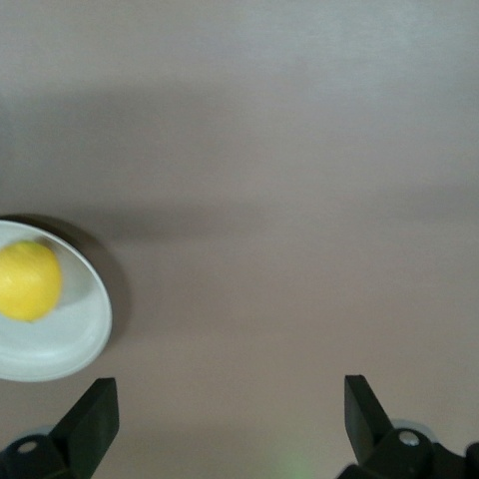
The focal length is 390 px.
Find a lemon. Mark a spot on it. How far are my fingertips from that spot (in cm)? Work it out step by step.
Where the fingertips would meet: pixel (232, 381), depth ≈ 16.4 cm
Lemon: pixel (24, 280), depth ≈ 36.7 cm
Ahead = object depth − fingertip depth = 36.7 − 16.4 = 20.3 cm
Right of the fingertips ≈ -21.3 cm
Down from the fingertips ≈ -2.2 cm
Distance = √(ahead² + right² + down²) = √(20.3² + (-21.3)² + (-2.2)²) = 29.5 cm
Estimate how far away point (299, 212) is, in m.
0.409
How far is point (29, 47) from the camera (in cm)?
33.0
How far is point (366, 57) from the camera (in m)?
0.351
